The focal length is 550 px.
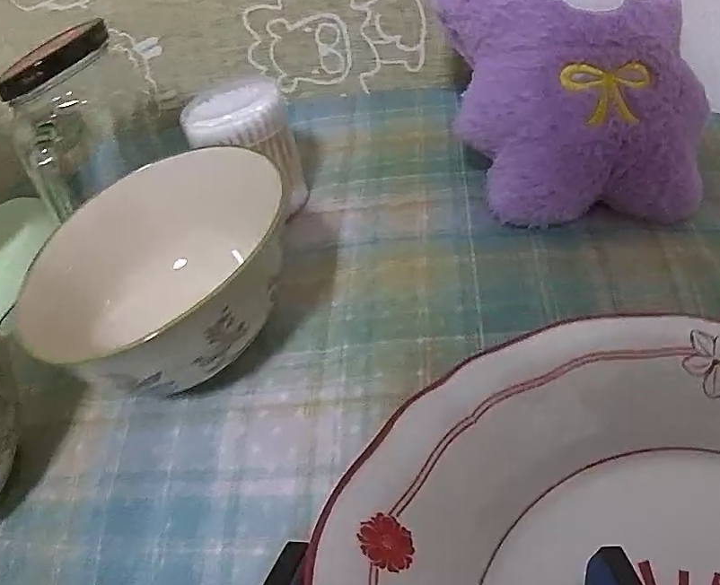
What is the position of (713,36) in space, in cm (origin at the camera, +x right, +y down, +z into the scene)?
(24.3, -20.7, 31.7)

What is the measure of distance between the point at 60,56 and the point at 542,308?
28.0 cm

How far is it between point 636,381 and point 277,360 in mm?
156

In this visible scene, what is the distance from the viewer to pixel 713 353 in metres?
0.132

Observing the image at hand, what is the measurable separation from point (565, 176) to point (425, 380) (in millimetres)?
121

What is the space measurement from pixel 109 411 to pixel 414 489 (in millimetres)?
188

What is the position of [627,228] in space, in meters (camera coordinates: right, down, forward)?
(0.136, -0.038, 0.263)

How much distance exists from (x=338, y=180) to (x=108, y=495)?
0.218m

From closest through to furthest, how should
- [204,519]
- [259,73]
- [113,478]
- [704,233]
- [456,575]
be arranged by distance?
1. [456,575]
2. [204,519]
3. [113,478]
4. [704,233]
5. [259,73]

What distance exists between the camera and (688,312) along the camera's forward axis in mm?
219

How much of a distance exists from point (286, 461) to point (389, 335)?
0.233 ft

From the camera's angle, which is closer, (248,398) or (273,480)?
(273,480)

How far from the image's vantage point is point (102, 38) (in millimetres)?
267

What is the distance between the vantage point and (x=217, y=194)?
25.0 centimetres

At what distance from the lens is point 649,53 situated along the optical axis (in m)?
0.227

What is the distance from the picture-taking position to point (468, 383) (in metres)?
0.133

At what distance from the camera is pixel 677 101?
23.4cm

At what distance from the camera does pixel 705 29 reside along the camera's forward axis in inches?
12.40

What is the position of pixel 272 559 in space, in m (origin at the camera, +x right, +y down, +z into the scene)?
(-0.034, 0.093, 0.179)

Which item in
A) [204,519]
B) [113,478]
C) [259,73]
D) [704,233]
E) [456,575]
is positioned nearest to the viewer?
[456,575]

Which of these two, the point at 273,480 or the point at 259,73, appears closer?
the point at 273,480

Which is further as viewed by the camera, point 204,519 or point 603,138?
point 603,138

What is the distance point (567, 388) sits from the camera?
0.135 m
